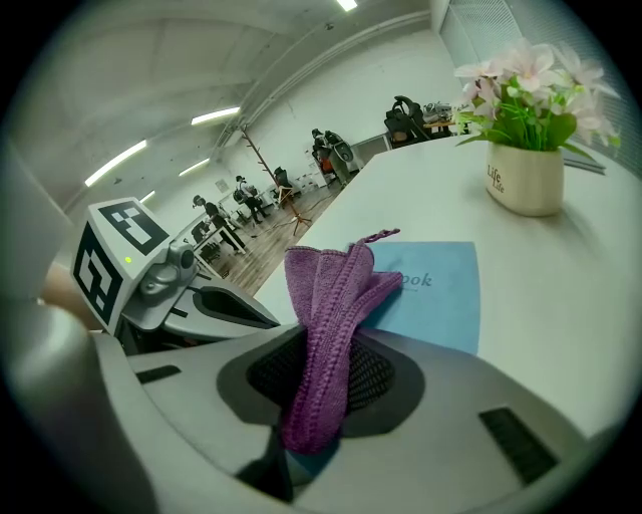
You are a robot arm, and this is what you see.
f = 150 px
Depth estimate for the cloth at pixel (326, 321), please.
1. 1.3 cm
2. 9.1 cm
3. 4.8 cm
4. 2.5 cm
2
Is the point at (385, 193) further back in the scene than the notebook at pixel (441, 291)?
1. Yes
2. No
1
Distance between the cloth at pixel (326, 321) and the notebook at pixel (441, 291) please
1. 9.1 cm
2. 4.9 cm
1
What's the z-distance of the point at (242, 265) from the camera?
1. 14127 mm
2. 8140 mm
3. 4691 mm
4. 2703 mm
4
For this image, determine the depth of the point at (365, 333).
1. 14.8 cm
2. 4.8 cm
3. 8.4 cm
3
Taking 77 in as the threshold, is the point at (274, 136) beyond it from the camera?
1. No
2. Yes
2
